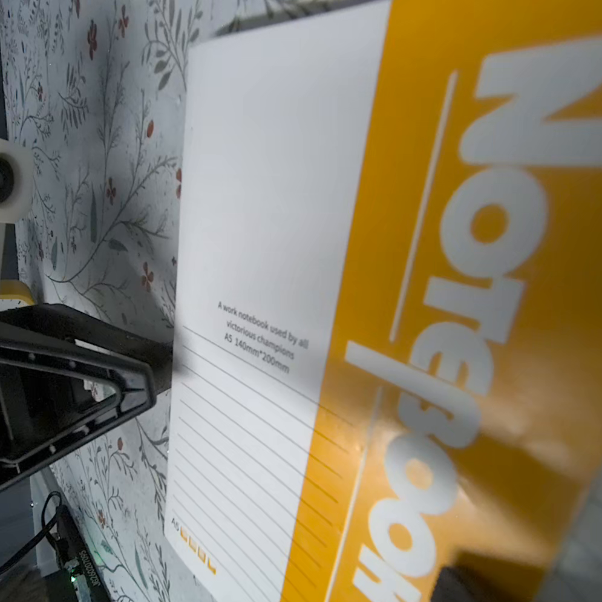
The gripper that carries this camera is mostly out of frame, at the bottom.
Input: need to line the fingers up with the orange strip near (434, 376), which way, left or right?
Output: My answer: right.
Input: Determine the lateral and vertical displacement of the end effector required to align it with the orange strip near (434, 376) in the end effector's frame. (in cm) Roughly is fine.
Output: Shift 4 centimeters to the right and 4 centimeters up.
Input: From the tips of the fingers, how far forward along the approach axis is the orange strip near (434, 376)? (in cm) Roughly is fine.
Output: Still 2 centimeters.
